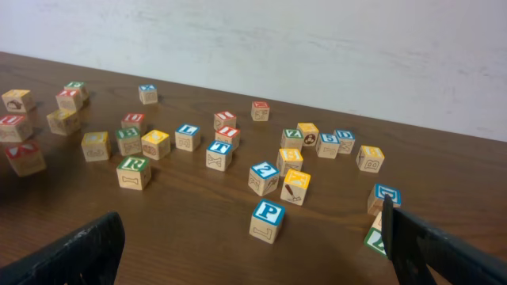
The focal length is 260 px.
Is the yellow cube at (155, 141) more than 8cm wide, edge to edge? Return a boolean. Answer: false
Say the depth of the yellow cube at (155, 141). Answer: It's about 14.6in away.
